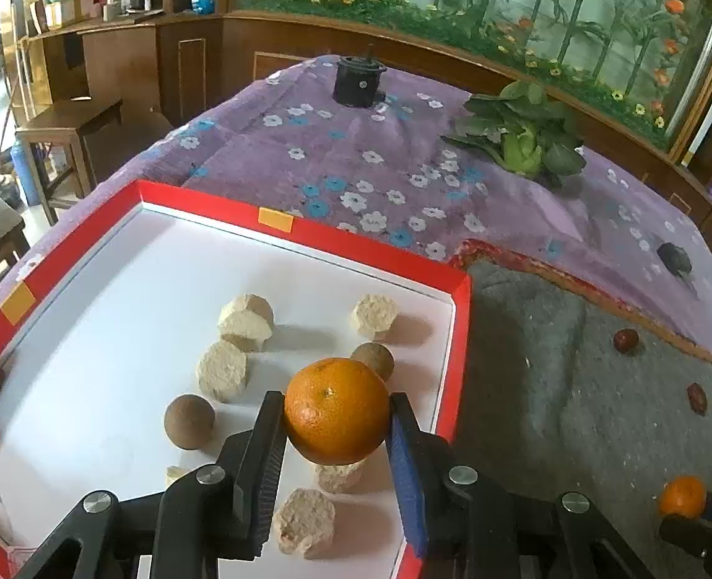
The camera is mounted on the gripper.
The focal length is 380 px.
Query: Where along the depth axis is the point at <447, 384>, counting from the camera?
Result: Estimated at 196 mm.
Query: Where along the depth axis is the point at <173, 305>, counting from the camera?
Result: Estimated at 210 mm.
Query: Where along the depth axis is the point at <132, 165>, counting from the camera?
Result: Estimated at 298 mm.
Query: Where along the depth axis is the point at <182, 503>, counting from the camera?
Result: Estimated at 63 mm.
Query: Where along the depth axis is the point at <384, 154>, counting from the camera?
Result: Estimated at 389 mm.
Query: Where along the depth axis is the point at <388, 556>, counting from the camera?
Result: Estimated at 139 mm.
